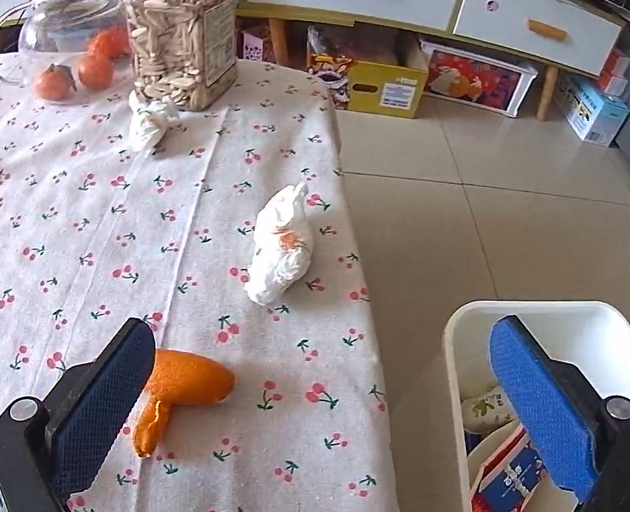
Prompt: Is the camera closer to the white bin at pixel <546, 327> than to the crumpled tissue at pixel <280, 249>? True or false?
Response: false

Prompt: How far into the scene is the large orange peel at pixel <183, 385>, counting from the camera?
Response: It's about 20 centimeters away.

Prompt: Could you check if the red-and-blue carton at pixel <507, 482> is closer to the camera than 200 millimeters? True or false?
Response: false

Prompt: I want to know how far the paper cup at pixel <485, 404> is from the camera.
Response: Maybe 44 centimeters.

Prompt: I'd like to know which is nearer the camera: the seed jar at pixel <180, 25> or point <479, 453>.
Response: The seed jar at pixel <180, 25> is closer.

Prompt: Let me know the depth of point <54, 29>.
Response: About 30 centimeters from the camera.

